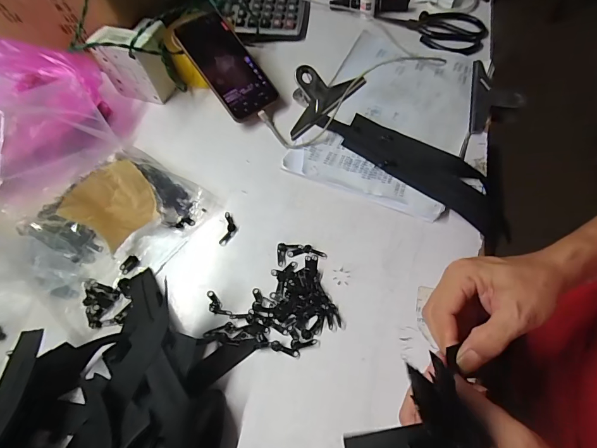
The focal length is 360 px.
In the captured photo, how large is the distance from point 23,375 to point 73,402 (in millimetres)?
50

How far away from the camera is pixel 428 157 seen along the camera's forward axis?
43.0cm

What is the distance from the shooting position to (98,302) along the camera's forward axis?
0.411m

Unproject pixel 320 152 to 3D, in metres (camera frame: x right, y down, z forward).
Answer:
(0.031, -0.094, 0.471)

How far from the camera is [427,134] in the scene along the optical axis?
0.474m

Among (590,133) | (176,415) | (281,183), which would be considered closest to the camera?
(176,415)

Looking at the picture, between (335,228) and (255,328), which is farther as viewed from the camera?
(335,228)

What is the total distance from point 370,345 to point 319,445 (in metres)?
0.098

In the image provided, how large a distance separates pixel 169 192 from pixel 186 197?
24 millimetres

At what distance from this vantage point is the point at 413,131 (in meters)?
0.476

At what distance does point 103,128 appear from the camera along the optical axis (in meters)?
0.503

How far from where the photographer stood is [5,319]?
41.4 cm

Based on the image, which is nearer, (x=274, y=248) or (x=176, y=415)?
(x=176, y=415)

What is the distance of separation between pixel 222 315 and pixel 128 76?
1.285 feet

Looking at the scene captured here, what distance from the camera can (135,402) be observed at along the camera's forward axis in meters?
0.336

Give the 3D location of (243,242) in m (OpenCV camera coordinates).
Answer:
(-0.064, 0.021, 0.428)

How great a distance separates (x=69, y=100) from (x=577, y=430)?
27.77 inches

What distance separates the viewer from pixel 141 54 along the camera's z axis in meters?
0.500

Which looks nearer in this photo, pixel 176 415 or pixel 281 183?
pixel 176 415

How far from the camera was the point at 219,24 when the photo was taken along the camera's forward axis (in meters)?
0.527

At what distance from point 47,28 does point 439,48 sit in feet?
1.956

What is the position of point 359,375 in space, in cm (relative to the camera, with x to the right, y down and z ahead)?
(5.9, 14.5, 33.7)

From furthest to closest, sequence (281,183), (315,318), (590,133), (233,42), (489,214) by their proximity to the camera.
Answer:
1. (590,133)
2. (233,42)
3. (281,183)
4. (489,214)
5. (315,318)
